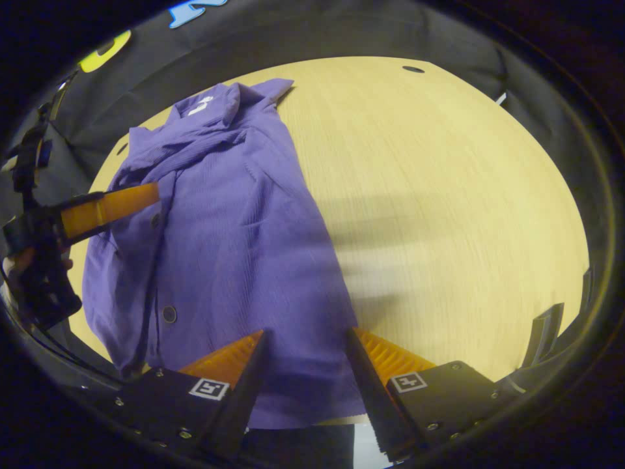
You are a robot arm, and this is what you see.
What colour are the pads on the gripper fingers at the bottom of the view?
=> The pads are orange.
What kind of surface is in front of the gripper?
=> A pale wooden tabletop
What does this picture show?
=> A purple buttoned shirt lies on a pale wooden table, with black and orange gripper fingers at the bottom and another gripper at the left.
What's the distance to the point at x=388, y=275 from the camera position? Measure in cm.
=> 15.0
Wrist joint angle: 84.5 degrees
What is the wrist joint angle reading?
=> 84.5 degrees
